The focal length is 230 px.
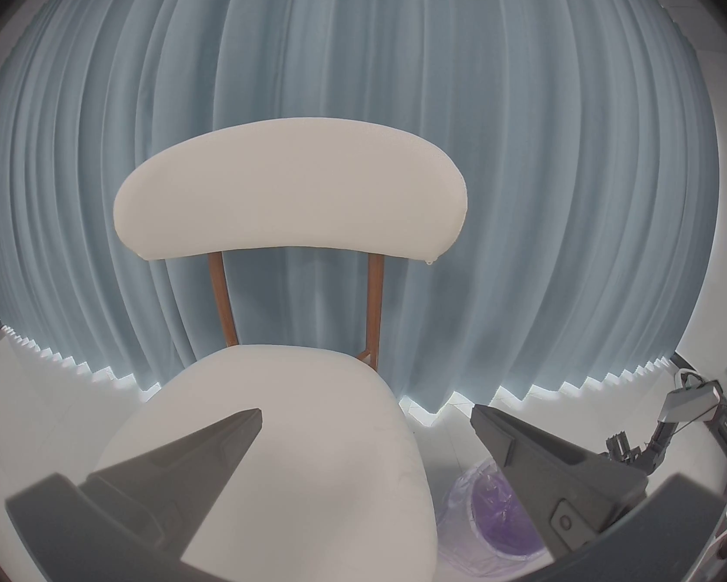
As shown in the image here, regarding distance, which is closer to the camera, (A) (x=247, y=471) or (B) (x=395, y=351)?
(A) (x=247, y=471)

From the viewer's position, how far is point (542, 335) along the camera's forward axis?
26.24 inches

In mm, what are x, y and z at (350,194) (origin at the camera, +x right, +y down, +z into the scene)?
(-17, -127, 285)

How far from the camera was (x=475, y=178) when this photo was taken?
17.17 inches

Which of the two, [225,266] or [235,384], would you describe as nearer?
[235,384]

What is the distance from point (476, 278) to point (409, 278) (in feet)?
0.54

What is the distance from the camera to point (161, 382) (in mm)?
638

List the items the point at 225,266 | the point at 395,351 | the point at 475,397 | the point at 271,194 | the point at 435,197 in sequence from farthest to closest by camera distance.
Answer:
the point at 475,397, the point at 395,351, the point at 225,266, the point at 271,194, the point at 435,197

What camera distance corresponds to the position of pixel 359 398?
298 mm

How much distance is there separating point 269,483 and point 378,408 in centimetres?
16.2

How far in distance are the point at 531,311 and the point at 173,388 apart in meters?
0.82

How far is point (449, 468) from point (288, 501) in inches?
24.53

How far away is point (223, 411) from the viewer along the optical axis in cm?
25.0

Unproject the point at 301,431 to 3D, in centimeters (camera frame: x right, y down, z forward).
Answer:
(-7.6, 17.1, 24.1)

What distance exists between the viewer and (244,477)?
17.6 cm

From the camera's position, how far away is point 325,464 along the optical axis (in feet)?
0.67

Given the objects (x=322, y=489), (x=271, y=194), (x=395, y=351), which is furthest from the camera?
(x=395, y=351)

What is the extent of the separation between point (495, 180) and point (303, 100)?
1.388 ft

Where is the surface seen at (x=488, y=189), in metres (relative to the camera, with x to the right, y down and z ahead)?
(0.268, -0.220, 0.424)

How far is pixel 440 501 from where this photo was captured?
455 mm

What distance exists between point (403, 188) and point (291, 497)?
360mm

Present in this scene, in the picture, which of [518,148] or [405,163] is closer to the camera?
[405,163]

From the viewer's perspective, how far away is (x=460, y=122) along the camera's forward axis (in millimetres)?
407
